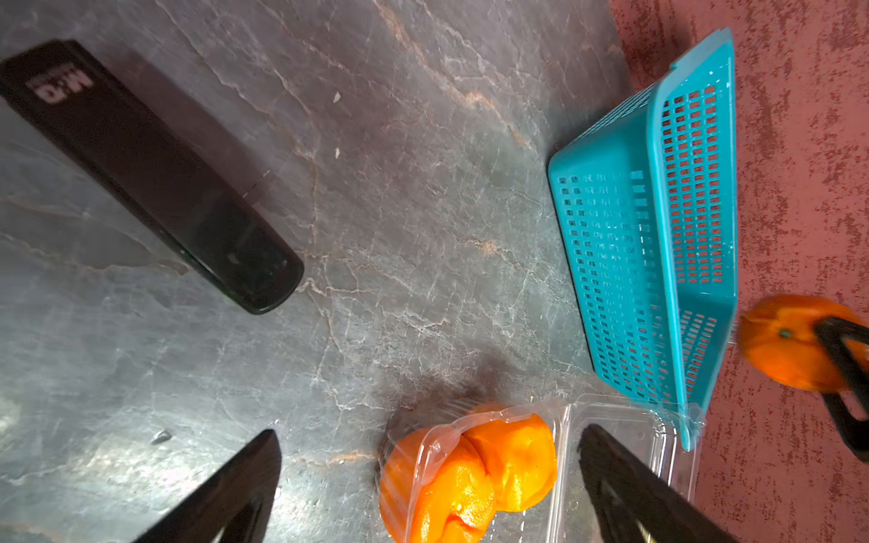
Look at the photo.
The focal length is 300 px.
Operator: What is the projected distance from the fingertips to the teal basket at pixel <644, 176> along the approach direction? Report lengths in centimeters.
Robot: around 17.0 cm
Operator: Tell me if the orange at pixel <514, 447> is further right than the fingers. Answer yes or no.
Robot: yes
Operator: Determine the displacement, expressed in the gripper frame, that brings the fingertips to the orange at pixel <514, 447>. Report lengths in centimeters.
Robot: right 5.8 cm / down 11.2 cm / forward 7.4 cm
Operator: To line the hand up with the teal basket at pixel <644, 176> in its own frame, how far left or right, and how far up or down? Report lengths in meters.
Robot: right 0.160 m / up 0.043 m
